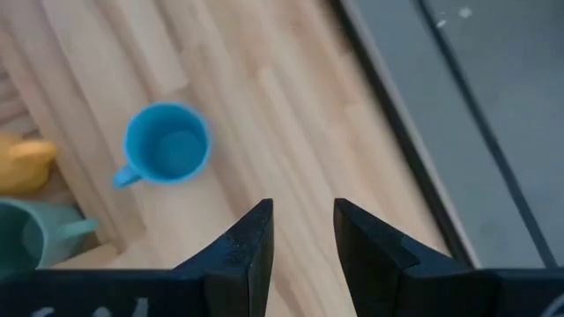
what in-plane offset gets the end effector aligned with the green mug in the wrist cam view
Tell me briefly.
23.3 cm left and 9.8 cm down, roughly.
Advance the TCP 6 cm along its approach direction: would it remain short of the green mug? Yes or no?
yes
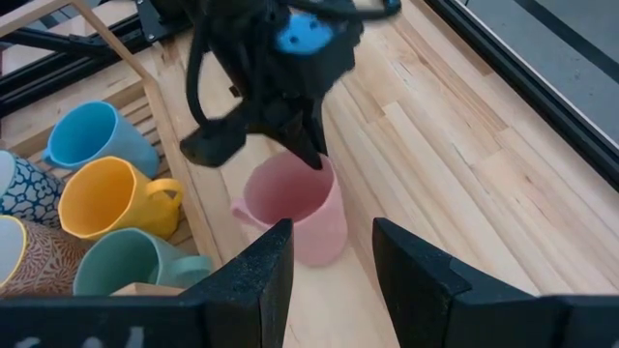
what in-plane offset gets the end effector aligned with the green mug at (132, 256) in the wrist cam view
Tell me briefly.
19.1 cm left and 13.4 cm down, roughly.
Advance the TCP 49 cm along its approach direction: would it remain short of the pink mug at (291, 191)? Yes or no?
no
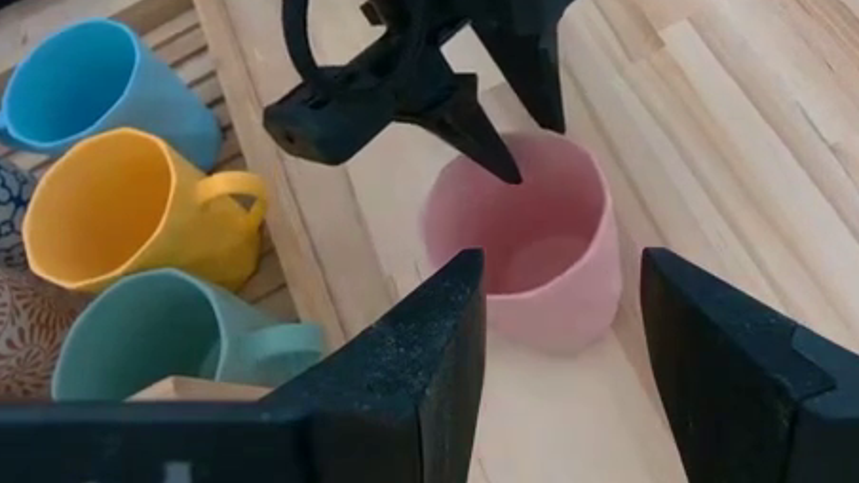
what in-plane offset gets the end effector aligned with the green mug at (164, 326) in the wrist cam view
Tell me briefly.
19.2 cm left and 13.4 cm down, roughly.
Advance the TCP 54 cm along its approach direction: would it remain short of the pink mug at (540, 221)? Yes or no?
no
